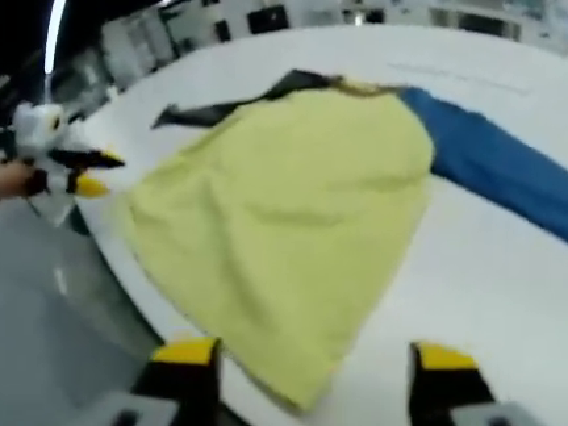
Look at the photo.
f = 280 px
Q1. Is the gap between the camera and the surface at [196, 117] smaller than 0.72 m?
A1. Yes.

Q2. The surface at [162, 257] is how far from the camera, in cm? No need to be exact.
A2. 25 cm.

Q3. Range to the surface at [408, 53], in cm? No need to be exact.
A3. 53 cm.

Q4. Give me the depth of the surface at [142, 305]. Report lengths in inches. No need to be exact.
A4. 9 in.

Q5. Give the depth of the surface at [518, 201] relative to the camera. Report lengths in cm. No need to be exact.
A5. 18 cm.

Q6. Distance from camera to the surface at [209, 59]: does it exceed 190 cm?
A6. No.

